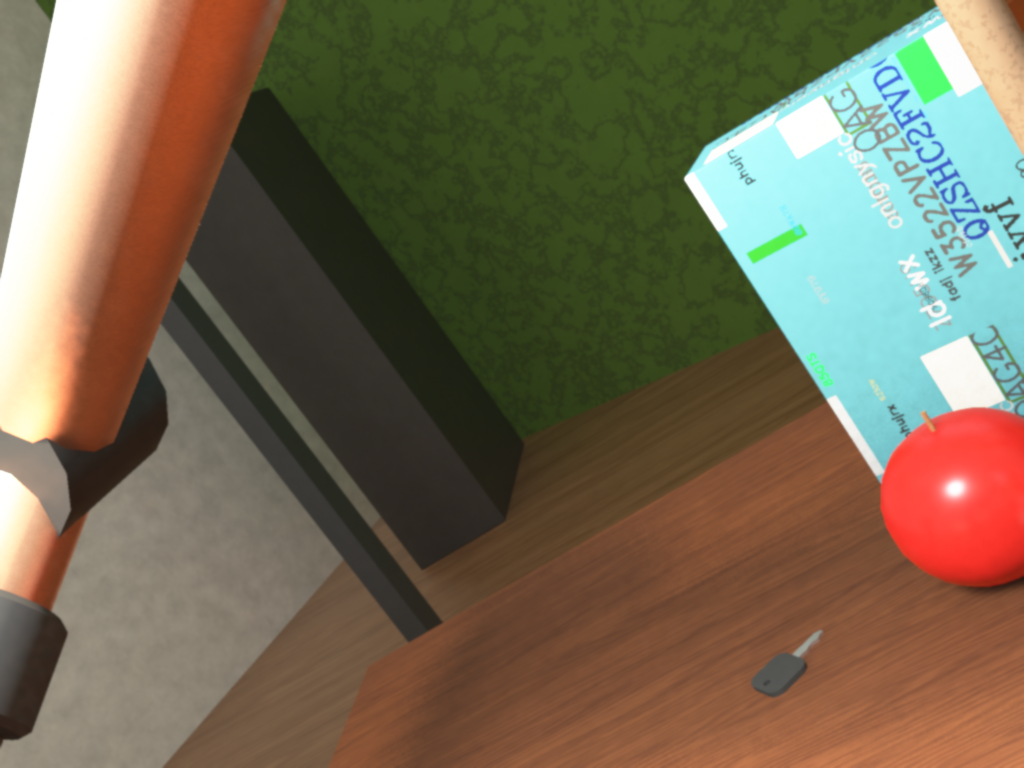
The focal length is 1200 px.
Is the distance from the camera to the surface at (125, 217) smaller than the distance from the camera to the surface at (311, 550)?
Yes

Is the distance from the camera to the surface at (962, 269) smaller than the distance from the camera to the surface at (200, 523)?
Yes

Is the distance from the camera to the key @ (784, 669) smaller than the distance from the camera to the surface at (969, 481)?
No

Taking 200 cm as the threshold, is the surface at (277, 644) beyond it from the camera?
Yes

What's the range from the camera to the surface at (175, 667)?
About 350 cm

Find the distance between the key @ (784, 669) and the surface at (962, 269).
About 22 cm

